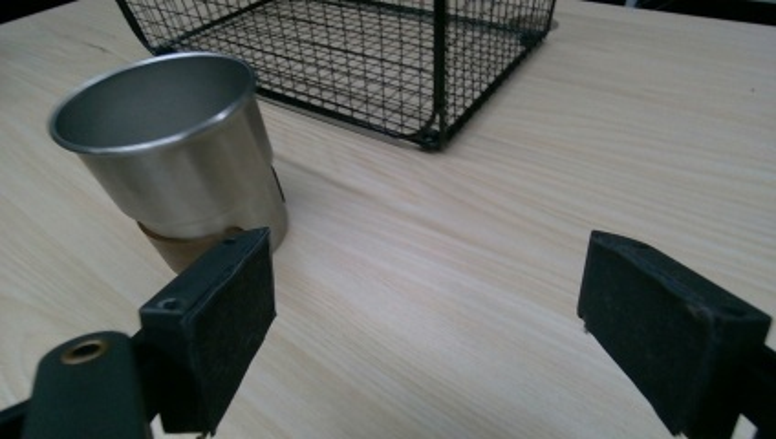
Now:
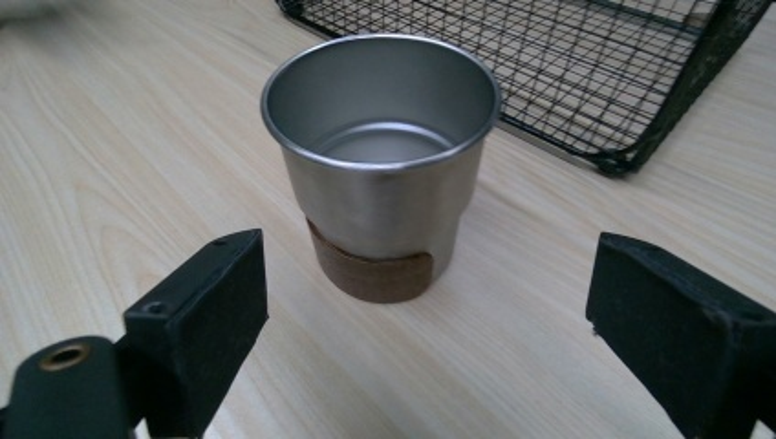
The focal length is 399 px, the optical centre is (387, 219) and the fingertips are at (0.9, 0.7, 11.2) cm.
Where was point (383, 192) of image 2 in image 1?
[176, 168]
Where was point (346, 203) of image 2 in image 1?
[153, 189]
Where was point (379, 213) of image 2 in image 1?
[181, 190]
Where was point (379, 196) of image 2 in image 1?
[174, 172]
